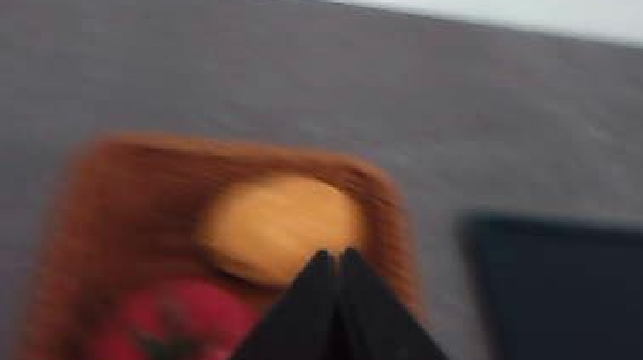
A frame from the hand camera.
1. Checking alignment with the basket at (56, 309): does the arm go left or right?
left
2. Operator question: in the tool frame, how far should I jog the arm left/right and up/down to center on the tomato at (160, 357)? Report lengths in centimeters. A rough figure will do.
8 left, 17 down
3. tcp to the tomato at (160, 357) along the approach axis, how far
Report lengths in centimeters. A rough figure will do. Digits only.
18
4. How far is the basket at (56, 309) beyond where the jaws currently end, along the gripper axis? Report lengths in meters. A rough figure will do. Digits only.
0.21
